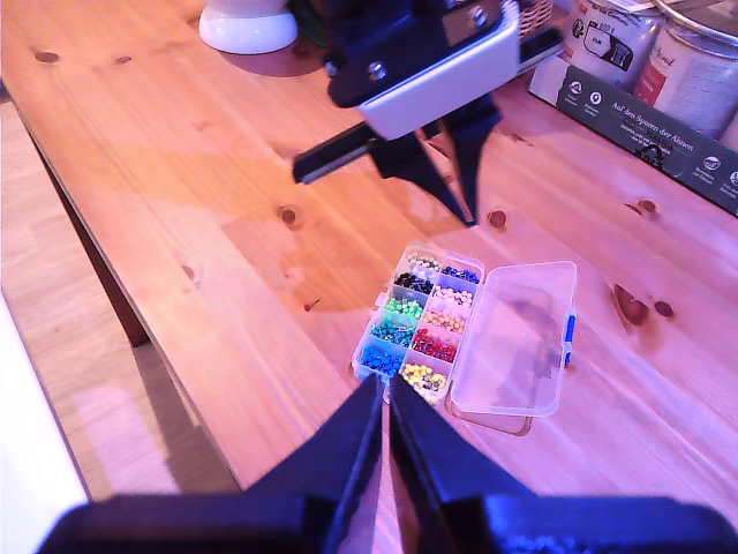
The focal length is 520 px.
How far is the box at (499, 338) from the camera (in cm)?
33.9
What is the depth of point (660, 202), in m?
0.496
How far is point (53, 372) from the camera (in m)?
1.210
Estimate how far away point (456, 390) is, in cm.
34.5
